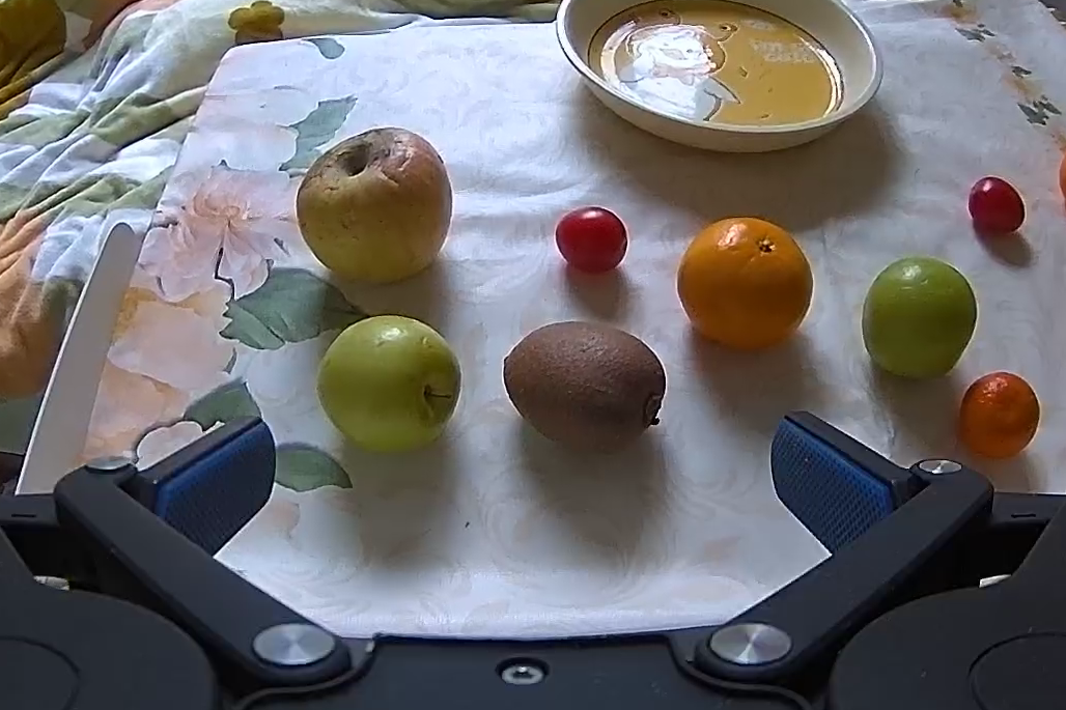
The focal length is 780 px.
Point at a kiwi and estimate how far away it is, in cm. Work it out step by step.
Pixel: (587, 385)
Edges: (503, 370), (660, 401)
Apparent size = √((660 − 503)² + (401 − 370)²) = 160 px
Real size ≈ 6.0 cm
Depth = focal length × real size / apparent size = 780 × 6.0 / 160 = 29.2 cm
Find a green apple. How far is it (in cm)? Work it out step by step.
Pixel: (386, 385)
Edges: (329, 347), (447, 418)
Apparent size = √((447 − 329)² + (418 − 347)²) = 138 px
Real size ≈ 5.1 cm
Depth = focal length × real size / apparent size = 780 × 5.1 / 138 = 28.8 cm
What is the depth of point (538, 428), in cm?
28.3
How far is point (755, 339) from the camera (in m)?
0.307
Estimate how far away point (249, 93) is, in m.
0.463
